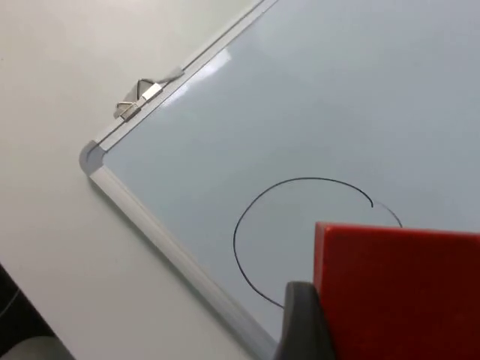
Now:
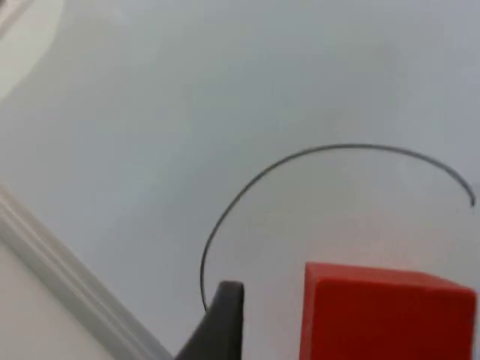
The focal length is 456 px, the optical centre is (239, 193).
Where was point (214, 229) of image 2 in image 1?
[239, 218]
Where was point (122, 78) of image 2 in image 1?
[195, 144]
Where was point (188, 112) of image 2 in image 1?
[228, 161]
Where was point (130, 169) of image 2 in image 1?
[197, 188]
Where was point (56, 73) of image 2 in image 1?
[162, 141]
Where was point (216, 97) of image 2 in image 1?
[242, 154]
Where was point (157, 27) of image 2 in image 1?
[214, 120]
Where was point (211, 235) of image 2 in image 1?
[237, 222]
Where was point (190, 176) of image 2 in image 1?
[227, 192]
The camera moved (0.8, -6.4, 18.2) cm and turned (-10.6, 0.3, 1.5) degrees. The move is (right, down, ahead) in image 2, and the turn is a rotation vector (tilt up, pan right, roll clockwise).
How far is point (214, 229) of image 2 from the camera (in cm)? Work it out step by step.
Match in image 1: (239, 218)
Lens distortion: small
Corrected for the turn = (239, 218) rotated by (10.6, -0.3, -1.5) degrees = (236, 133)
Parallax in y = 133 - 229 = -96 px
Pixels from centre = 133 - 193 = -60 px
Depth = (focal length · move down - pixels from centre · move ahead) / parallax = (456 · (-6.4) - (-60) · 18.2) / (-96) = (-2918.4 - (-1092)) / (-96) = -1826.4 / (-96) = 19.0 cm
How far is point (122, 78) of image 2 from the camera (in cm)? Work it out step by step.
Match in image 1: (195, 144)
Lens distortion: small
Corrected for the turn = (195, 144) rotated by (10.6, -0.3, -1.5) degrees = (188, 57)
Parallax in x = 188 - 122 = 66 px
Pixels from centre = 188 - 239 = -51 px
Depth = (focal length · move right - pixels from centre · move ahead) / parallax = (456 · 0.8 - (-51) · 18.2) / 66 = (364.8 - (-928.2)) / 66 = 1293 / 66 = 19.6 cm
